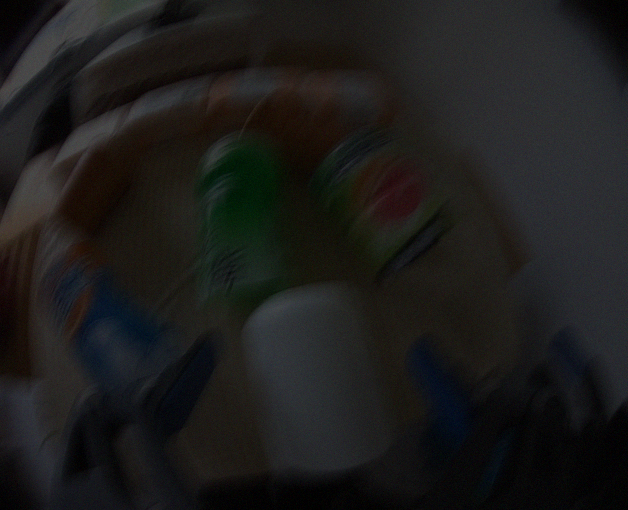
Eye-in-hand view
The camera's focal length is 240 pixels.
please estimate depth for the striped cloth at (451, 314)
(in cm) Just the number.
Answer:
20.9
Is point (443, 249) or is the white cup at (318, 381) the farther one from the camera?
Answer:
point (443, 249)
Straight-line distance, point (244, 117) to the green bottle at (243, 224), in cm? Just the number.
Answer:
17.2
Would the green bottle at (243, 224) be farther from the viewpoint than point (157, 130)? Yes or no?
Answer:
No.
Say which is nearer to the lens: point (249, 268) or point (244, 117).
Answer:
point (249, 268)
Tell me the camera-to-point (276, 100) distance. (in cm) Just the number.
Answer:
17.9
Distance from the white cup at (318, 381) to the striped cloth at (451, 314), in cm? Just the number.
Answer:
17.1
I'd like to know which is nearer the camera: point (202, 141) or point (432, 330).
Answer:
point (432, 330)
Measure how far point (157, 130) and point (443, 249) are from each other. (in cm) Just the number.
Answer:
34.6
